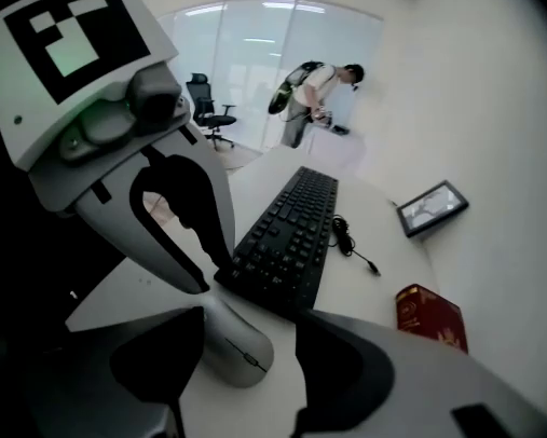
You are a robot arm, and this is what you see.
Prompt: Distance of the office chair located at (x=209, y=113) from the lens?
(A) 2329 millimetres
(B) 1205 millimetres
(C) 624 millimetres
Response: A

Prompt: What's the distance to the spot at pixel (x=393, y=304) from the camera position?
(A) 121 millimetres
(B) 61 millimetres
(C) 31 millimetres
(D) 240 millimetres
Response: D

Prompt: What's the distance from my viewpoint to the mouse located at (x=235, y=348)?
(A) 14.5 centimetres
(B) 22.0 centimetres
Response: A

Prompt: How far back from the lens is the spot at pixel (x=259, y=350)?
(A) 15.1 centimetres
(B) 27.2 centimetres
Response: A

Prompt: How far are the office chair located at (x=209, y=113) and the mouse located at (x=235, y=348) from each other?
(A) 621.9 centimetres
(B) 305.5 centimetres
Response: B

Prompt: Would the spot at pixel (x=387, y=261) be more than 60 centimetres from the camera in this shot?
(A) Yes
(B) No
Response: B

